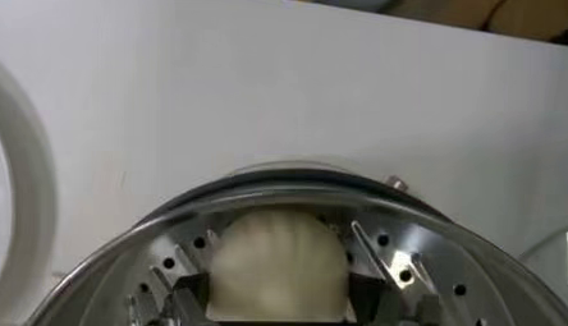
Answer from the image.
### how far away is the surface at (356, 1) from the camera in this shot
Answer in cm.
Roughly 92.2 cm

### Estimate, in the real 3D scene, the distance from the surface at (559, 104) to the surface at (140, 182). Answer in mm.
Roughly 390 mm

